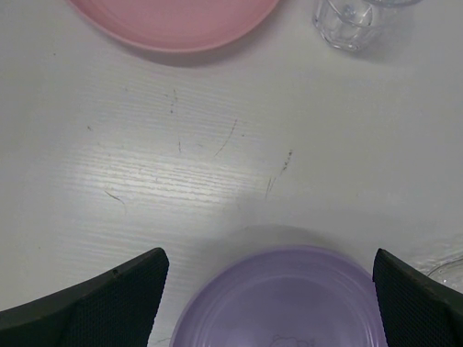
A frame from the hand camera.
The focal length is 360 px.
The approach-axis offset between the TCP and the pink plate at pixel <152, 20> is 225 millimetres.
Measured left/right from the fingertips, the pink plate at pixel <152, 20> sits 102 millimetres to the left.
